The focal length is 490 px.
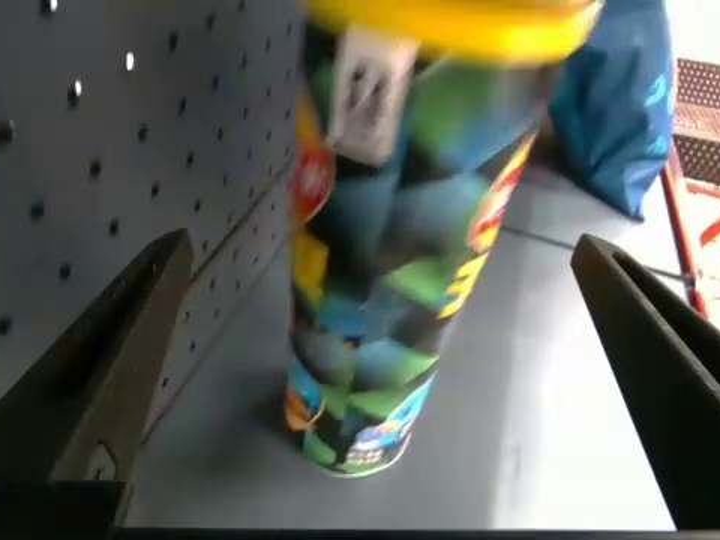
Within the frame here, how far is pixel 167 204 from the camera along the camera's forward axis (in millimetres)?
201

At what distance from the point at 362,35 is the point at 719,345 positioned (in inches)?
3.68

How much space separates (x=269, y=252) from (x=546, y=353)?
0.181 meters

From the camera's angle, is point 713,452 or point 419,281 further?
point 419,281

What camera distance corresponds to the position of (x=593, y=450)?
9.68 inches

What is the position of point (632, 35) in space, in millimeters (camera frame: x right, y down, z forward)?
(205, -177, 377)

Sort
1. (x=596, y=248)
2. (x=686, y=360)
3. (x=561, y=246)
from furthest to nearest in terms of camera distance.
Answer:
(x=561, y=246), (x=596, y=248), (x=686, y=360)

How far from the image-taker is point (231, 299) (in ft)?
0.929

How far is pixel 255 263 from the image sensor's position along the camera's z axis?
0.304 m

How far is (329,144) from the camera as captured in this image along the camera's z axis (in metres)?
0.129

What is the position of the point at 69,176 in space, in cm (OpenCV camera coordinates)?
(-8.9, -2.9, 14.7)

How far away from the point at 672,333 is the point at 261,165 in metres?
0.228

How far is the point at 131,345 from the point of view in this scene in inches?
3.45

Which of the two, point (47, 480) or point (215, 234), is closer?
point (47, 480)

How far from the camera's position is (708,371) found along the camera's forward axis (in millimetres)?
88

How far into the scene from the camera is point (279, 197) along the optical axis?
0.318 m

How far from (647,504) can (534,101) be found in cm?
21.0
